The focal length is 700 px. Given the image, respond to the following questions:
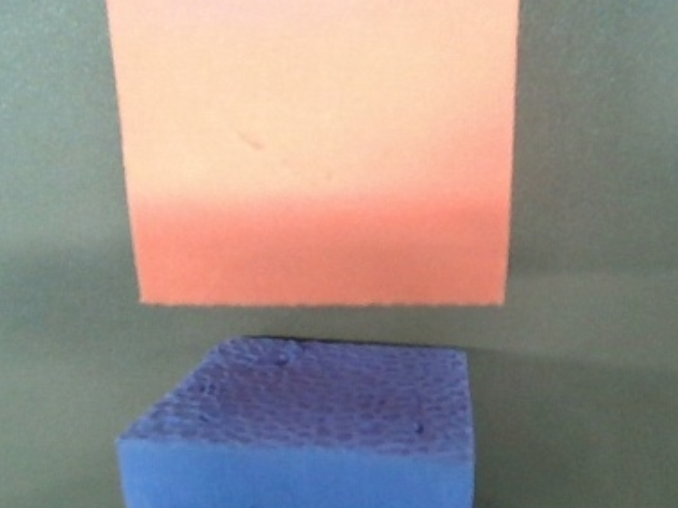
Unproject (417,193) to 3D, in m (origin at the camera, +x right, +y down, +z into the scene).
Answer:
(0.012, -0.009, 0.104)

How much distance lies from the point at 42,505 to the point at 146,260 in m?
0.12

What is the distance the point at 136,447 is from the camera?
112 millimetres

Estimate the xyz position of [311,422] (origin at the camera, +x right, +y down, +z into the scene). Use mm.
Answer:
(-5, 29, 119)

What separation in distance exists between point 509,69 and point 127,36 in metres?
0.06

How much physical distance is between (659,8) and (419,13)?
0.08 m

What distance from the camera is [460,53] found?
0.326ft

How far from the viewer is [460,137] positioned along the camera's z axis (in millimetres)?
102

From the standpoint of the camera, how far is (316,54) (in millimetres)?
102

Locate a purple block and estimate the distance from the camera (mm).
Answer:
(298, 467), 108 mm

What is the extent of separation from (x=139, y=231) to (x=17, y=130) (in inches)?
3.25

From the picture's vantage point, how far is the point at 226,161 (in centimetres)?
10.7

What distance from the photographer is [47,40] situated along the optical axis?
16.8cm

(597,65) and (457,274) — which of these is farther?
(597,65)

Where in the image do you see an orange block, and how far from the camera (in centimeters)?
[325,99], 10.3 centimeters

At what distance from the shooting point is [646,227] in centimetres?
15.6

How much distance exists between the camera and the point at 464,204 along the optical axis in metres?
0.10

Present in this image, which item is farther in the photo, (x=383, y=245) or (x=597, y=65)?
(x=597, y=65)

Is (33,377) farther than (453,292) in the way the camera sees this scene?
Yes
